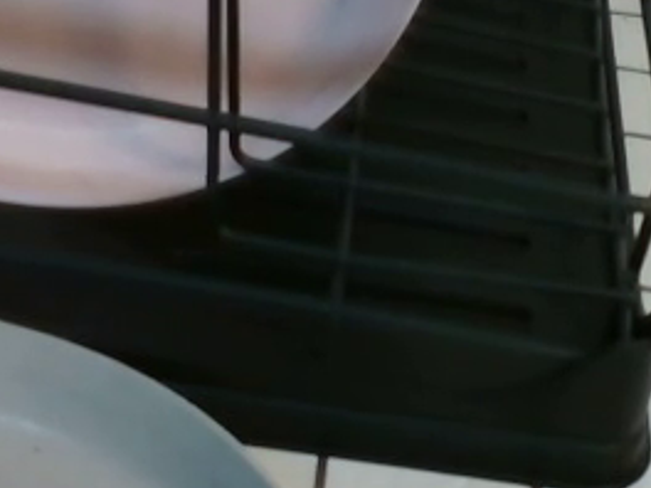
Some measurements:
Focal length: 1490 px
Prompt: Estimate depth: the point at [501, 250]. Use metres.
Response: Approximately 0.383 m.

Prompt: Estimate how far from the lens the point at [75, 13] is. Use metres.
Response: Approximately 0.356 m.

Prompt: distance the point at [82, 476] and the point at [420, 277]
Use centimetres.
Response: Approximately 9.6 cm.

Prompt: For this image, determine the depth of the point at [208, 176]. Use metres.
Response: Approximately 0.331 m.

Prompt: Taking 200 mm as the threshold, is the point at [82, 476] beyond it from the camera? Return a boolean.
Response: True

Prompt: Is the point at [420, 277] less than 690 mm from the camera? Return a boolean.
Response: True

